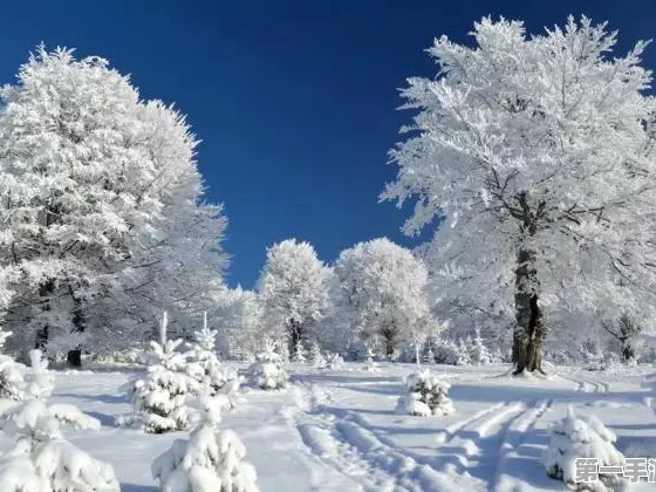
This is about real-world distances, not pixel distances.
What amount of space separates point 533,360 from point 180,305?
38.4ft

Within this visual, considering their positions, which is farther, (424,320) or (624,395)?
(424,320)

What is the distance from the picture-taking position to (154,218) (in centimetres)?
2028

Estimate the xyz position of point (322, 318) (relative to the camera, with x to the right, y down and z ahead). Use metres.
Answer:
(-0.41, 5.65, 45.06)

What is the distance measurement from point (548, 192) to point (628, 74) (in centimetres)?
412

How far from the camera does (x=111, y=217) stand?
56.6 feet

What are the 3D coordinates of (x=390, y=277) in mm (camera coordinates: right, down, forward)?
(4933, 2445, 45230)

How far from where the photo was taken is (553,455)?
552cm

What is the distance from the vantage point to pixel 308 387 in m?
13.6

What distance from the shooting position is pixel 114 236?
1906 cm

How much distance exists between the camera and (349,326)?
44587mm

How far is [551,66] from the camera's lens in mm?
14126

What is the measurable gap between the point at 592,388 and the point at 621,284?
14.7ft

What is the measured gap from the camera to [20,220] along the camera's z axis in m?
17.4

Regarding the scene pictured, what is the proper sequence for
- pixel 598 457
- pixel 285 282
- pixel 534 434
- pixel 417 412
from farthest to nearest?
pixel 285 282 → pixel 417 412 → pixel 534 434 → pixel 598 457

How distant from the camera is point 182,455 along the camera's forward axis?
4724 millimetres

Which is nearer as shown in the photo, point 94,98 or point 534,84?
point 534,84

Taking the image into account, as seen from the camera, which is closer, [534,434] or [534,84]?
[534,434]

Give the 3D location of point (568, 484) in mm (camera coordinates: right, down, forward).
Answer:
(2177, 2156, 5194)

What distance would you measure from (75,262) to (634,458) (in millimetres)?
16530

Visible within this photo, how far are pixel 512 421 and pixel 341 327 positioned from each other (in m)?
36.6

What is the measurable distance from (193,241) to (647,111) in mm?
14087

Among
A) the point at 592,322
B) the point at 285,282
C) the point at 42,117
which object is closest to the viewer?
the point at 42,117
